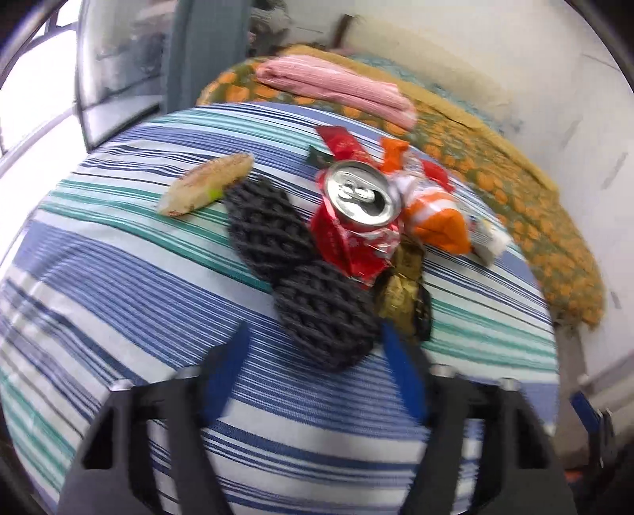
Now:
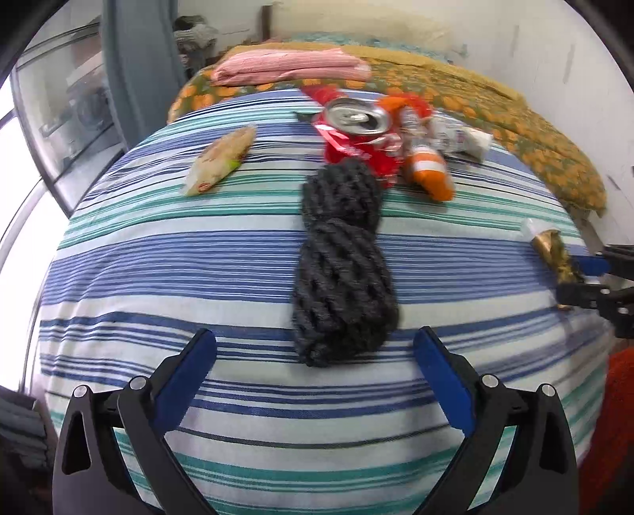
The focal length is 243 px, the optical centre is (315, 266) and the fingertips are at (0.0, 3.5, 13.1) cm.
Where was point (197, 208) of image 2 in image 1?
[161, 235]
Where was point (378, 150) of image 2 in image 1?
[368, 245]
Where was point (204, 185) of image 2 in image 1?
[175, 213]
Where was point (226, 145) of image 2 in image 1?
[215, 170]
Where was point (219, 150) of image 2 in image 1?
[205, 175]
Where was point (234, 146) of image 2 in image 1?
[224, 174]
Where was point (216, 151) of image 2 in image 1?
[201, 175]
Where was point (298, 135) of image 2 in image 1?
[301, 177]
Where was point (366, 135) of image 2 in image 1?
[360, 224]
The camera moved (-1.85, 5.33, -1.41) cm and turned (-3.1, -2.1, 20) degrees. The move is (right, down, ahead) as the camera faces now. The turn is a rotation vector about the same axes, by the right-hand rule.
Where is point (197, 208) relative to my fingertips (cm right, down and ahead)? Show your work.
Match in image 1: (161, 235)
Lens distortion: too large to triangulate
Depth ≈ 17.1 cm
Right of the camera ≈ -9.3 cm
Down from the camera ≈ -4.5 cm
Offset = (right, down, depth) - fingertips = (-9.3, -4.5, 17.1) - (0.0, 3.5, 13.1) = (-9.3, -8.0, 4.0) cm
Is that point where the fingertips would close? no
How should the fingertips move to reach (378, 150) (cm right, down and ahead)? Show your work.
Match in image 1: (368, 245)
Lens distortion: too large to triangulate
Depth ≈ 16.1 cm
Right of the camera ≈ 4.7 cm
Down from the camera ≈ -8.6 cm
Offset = (right, down, depth) - fingertips = (4.7, -8.6, 16.1) - (0.0, 3.5, 13.1) = (4.7, -12.1, 3.0) cm
Is that point where the fingertips would close? no
